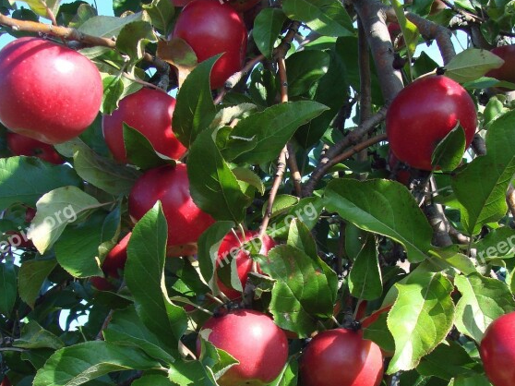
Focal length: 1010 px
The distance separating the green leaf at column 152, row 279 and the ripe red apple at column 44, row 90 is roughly 147 millimeters.
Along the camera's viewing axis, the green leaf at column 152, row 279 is 678 millimeters out.
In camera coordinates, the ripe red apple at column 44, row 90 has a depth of 680 millimeters.
